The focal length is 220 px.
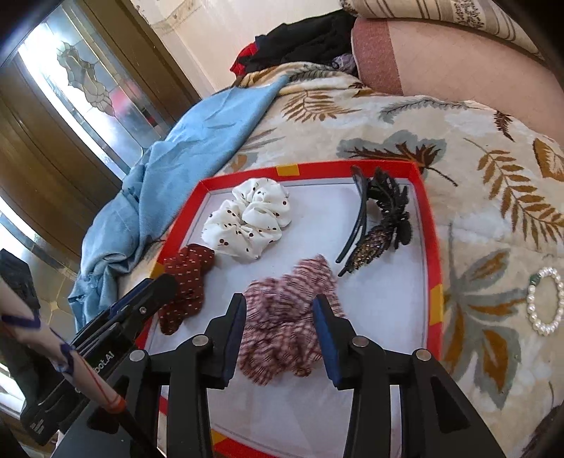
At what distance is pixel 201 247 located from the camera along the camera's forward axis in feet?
0.669

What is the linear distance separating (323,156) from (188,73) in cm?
106.2

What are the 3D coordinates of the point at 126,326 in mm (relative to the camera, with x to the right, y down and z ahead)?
(-91, 49, 100)

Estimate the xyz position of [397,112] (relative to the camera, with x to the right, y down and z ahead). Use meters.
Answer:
(0.193, -0.212, 0.266)

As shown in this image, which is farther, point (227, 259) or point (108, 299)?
point (108, 299)

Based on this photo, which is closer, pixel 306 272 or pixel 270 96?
pixel 306 272

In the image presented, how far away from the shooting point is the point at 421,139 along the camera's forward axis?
218 mm

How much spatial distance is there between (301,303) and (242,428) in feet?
0.384

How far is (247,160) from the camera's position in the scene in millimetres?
321

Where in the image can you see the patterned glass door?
(85,88)

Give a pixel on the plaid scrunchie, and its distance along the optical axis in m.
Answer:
(286,317), 0.133 m

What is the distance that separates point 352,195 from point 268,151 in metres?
0.171

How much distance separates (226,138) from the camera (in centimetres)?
38.2

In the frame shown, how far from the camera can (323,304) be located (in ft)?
0.350

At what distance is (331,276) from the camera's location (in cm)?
14.8

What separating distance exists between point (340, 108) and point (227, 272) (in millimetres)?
341

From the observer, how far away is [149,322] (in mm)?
203

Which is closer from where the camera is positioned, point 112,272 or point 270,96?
point 112,272

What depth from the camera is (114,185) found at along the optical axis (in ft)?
2.357
